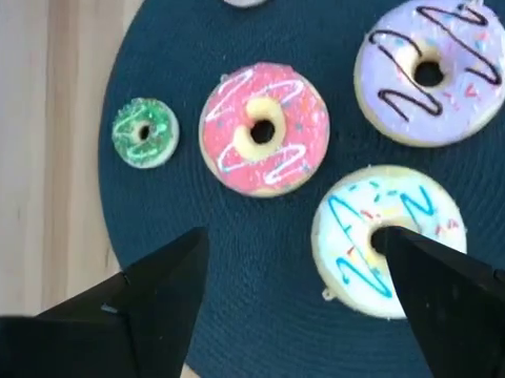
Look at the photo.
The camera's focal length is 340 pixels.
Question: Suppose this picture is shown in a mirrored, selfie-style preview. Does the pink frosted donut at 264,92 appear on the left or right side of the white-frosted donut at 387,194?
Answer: right

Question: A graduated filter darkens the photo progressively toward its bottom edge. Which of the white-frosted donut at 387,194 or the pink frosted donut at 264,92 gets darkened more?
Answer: the white-frosted donut

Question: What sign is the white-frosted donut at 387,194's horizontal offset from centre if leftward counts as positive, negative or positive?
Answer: negative

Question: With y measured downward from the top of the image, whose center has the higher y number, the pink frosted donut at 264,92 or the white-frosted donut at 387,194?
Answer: the white-frosted donut

